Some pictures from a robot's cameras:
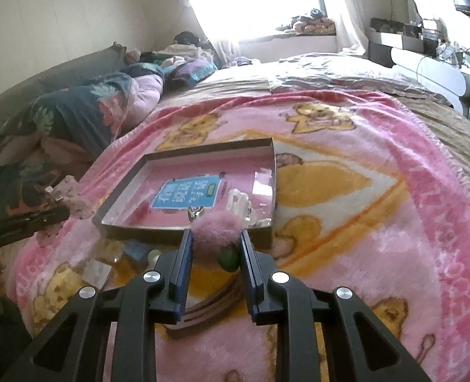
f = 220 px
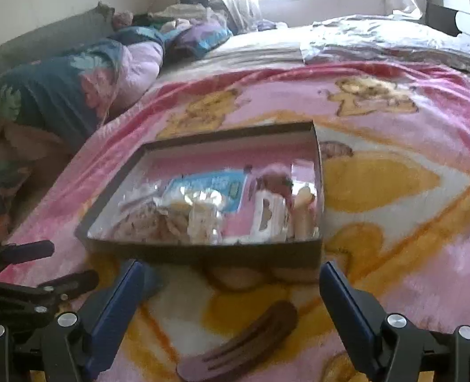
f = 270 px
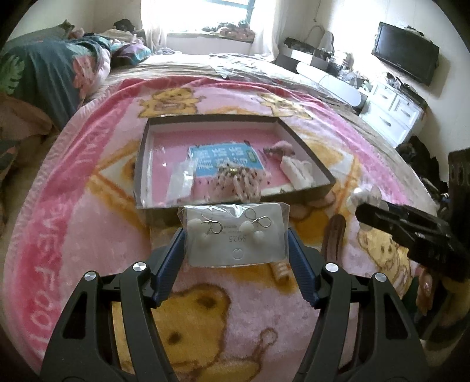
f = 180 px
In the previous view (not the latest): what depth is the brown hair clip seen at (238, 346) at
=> about 19.2 cm
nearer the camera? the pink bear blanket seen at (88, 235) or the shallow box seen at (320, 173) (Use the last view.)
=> the pink bear blanket
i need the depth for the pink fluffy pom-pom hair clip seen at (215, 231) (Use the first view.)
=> about 11.9 cm
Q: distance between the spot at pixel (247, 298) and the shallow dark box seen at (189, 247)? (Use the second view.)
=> about 7.3 cm
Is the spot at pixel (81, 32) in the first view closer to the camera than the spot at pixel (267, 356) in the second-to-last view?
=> no
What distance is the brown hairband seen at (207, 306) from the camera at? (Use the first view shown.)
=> about 20.5 cm
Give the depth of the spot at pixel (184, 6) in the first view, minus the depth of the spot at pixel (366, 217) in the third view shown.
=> 182.1 cm
